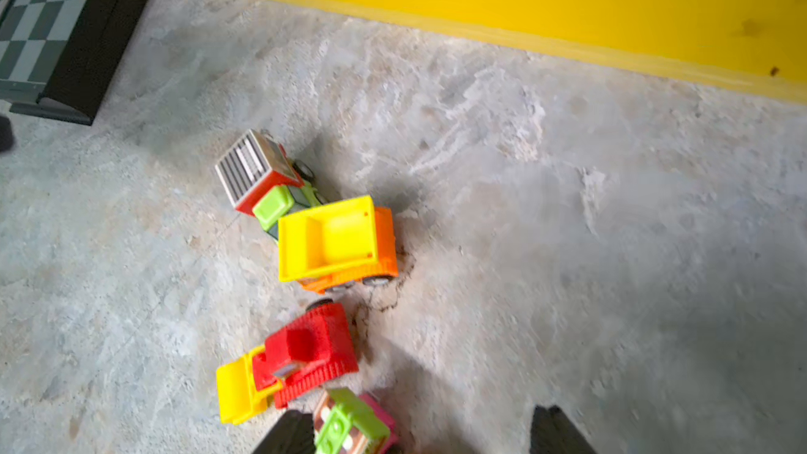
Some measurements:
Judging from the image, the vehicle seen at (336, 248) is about 5cm long.
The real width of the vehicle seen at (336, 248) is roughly 3cm.
